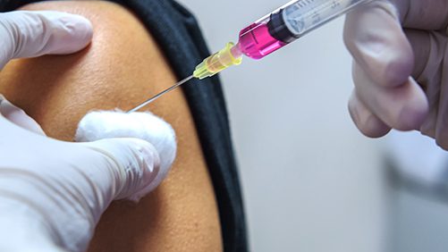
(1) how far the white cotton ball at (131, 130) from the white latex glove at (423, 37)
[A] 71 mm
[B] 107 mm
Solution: B
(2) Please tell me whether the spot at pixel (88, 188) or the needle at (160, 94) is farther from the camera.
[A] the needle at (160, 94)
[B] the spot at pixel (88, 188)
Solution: A
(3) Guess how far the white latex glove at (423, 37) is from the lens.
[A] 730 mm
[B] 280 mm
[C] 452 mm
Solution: B
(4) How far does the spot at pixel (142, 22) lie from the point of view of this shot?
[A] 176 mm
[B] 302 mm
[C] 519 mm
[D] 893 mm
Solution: B
